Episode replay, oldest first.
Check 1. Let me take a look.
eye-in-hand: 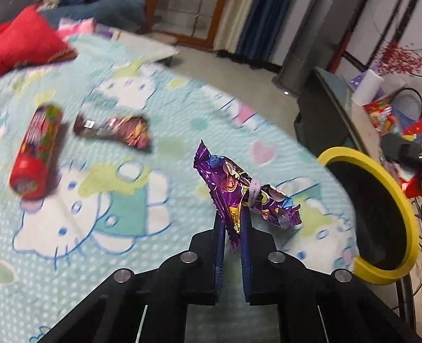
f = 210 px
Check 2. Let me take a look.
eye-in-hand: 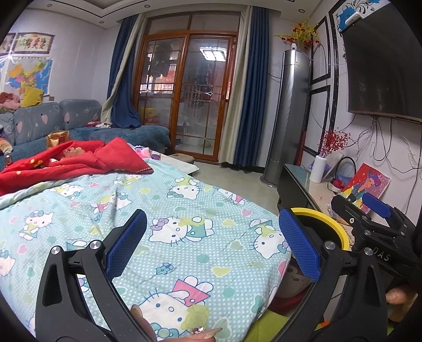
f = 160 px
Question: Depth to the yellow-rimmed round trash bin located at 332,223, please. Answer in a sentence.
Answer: The camera is separated from the yellow-rimmed round trash bin located at 332,223 by 43.3cm.

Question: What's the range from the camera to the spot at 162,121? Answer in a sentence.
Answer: The spot at 162,121 is at a depth of 262.4cm.

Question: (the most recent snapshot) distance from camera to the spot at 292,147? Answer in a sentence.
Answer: The distance from the camera to the spot at 292,147 comes out to 183.5cm.

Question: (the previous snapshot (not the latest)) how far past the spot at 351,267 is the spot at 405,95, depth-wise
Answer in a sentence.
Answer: Seen from the camera, the spot at 405,95 lies further off than the spot at 351,267 by about 55.1cm.

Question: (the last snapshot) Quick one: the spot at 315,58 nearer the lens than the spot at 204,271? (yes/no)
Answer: no

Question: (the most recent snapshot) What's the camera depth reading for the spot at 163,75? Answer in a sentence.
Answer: The distance between the lens and the spot at 163,75 is 238.5cm.

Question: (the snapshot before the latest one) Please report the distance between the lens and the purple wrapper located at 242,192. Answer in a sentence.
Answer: The distance from the camera to the purple wrapper located at 242,192 comes out to 12.1cm.

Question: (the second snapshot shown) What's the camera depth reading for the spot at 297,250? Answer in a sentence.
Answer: In camera coordinates, the spot at 297,250 has a depth of 7.7cm.

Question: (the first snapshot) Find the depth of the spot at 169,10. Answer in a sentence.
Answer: The spot at 169,10 appears at a camera distance of 183.5cm.

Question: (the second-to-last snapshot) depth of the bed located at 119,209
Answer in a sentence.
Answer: Looking through the camera, the bed located at 119,209 is about 14.2cm away.

